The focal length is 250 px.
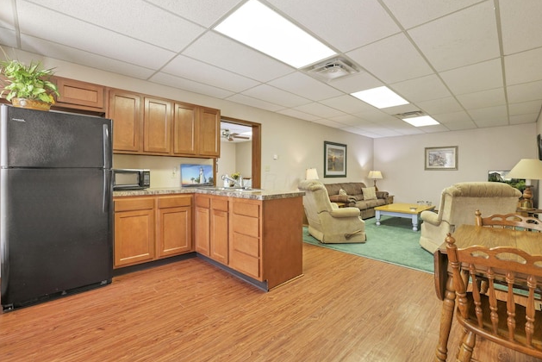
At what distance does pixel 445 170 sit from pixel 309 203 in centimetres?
515

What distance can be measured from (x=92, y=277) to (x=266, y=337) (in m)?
1.97

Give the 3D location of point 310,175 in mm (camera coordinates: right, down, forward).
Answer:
(916, -131, 5751)

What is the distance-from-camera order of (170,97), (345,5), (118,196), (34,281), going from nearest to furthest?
1. (345,5)
2. (34,281)
3. (118,196)
4. (170,97)

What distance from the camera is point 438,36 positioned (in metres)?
2.31

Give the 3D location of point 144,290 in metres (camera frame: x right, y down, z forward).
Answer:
(-1.32, 1.13, 2.59)

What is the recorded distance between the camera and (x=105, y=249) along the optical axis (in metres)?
2.65

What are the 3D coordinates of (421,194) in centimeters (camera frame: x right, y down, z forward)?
(460, 41, 761)

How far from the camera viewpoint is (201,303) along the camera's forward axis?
232cm

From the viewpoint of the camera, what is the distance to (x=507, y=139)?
20.4 ft

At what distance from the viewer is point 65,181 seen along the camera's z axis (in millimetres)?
2417

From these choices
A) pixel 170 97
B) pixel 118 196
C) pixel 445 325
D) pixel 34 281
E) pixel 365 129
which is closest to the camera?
pixel 445 325

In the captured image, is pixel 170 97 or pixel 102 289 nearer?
pixel 102 289

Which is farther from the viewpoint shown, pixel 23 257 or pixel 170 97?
pixel 170 97

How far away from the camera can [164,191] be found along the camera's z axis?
10.5 feet

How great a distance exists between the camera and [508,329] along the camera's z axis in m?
1.14

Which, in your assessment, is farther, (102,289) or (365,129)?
(365,129)

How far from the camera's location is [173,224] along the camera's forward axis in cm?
330

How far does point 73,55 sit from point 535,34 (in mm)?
4549

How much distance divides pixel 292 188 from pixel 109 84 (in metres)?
3.91

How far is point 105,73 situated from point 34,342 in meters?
2.87

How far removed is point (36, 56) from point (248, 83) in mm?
2392

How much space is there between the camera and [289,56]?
2.75m
